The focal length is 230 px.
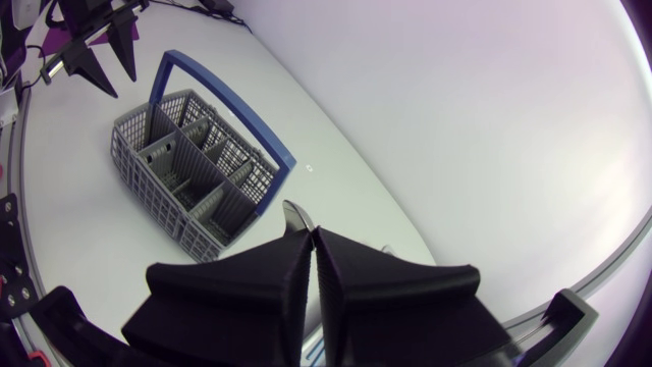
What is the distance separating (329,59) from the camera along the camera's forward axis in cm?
75.4

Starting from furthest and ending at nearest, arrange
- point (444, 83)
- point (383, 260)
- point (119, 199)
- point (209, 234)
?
1. point (444, 83)
2. point (119, 199)
3. point (209, 234)
4. point (383, 260)

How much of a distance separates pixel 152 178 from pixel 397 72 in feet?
2.257

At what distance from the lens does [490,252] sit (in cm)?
60.3

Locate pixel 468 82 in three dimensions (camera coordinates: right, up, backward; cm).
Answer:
(43.6, 25.8, -52.8)

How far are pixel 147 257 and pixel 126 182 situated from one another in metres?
0.112

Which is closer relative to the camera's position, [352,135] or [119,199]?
[119,199]

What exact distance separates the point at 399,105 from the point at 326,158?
0.947ft

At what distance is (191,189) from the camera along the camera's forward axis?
30.8 centimetres

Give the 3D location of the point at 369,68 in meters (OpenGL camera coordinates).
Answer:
(0.171, 0.334, -0.688)

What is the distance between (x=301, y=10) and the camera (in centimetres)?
74.7

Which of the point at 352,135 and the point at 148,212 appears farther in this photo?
the point at 352,135

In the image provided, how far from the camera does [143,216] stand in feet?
0.893

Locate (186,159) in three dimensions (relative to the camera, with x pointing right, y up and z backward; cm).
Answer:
(-18.0, 1.7, -28.7)

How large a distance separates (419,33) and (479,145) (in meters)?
0.382

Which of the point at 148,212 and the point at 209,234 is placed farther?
the point at 148,212

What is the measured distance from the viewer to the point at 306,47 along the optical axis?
2.582ft

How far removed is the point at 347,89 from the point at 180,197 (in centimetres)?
63.4

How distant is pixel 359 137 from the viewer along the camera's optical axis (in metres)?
0.783

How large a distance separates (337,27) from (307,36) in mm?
133

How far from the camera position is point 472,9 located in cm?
43.6

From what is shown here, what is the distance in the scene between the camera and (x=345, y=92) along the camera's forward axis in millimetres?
761

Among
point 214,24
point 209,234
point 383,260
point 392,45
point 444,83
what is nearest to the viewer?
point 383,260
